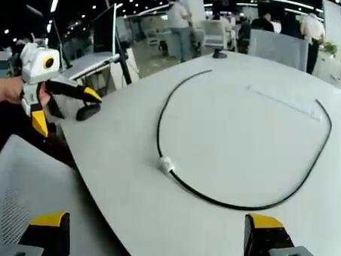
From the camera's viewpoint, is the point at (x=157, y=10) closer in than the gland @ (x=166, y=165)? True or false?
false
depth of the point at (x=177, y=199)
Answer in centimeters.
23.9
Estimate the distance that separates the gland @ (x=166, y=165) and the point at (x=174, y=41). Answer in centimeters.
385.6
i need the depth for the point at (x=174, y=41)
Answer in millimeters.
3480
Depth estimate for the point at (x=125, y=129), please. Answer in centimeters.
41.9
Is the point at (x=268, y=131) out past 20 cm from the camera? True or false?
true
